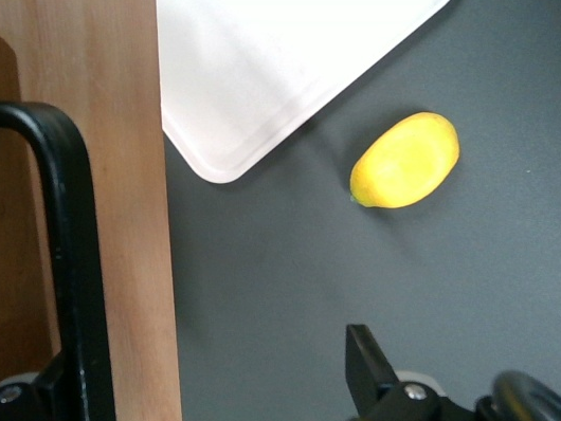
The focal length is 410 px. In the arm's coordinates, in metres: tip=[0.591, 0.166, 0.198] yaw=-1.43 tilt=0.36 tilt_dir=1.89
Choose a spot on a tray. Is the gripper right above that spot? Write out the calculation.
Tray: at (271, 22)
Where the gripper would land: (323, 208)
Offset right in the picture ~ -0.044 m
Offset up in the picture ~ 0.155 m
Picture right, in the arm's axes = (cos(yaw), sin(yaw)) = (cos(-1.43), sin(-1.43)) = (0.140, -0.990)
Picture up, in the arm's axes = (-sin(yaw), cos(yaw)) = (0.990, 0.140)
Move = offset right * picture right + offset up * picture up = -0.044 * (0.140, -0.990) + 0.155 * (0.990, 0.140) = (0.147, 0.065) m
New position = tip + move = (0.591, 0.166) + (0.147, 0.065) = (0.738, 0.231) m
Length of the move = sqrt(0.147**2 + 0.065**2) = 0.161 m
Lined up (within 0.02 m)? 0.161 >= 0.02, so no
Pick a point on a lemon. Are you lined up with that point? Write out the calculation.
Lemon: at (408, 162)
Where the gripper would land: (323, 208)
Offset right in the picture ~ 0.066 m
Offset up in the picture ~ 0.046 m
Picture right, in the arm's axes = (cos(yaw), sin(yaw)) = (cos(-1.43), sin(-1.43)) = (0.140, -0.990)
Picture up, in the arm's axes = (-sin(yaw), cos(yaw)) = (0.990, 0.140)
Move = offset right * picture right + offset up * picture up = 0.066 * (0.140, -0.990) + 0.046 * (0.990, 0.140) = (0.055, -0.059) m
New position = tip + move = (0.591, 0.166) + (0.055, -0.059) = (0.646, 0.107) m
Length of the move = sqrt(0.055**2 + (-0.059)**2) = 0.081 m
Lined up (within 0.02 m)? 0.081 >= 0.02, so no
